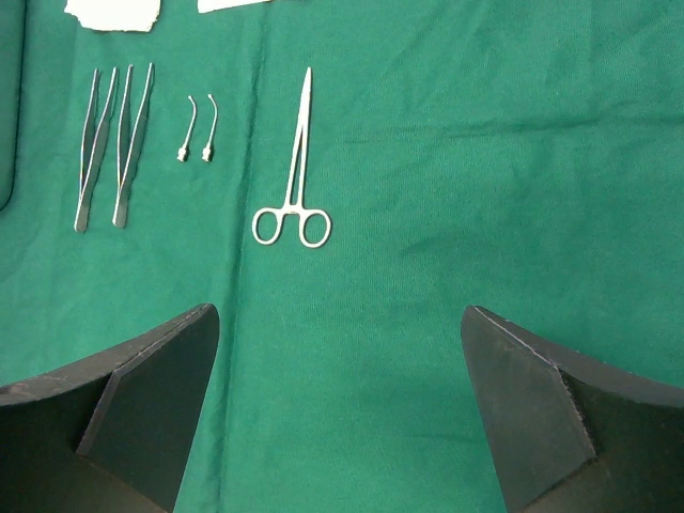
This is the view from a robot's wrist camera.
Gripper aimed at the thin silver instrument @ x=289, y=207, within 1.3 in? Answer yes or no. No.
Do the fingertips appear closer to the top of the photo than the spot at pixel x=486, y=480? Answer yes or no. Yes.
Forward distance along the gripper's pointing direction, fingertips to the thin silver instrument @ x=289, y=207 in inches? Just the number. 5
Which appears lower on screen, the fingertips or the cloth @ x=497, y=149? The fingertips.
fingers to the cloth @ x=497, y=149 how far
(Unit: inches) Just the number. 6
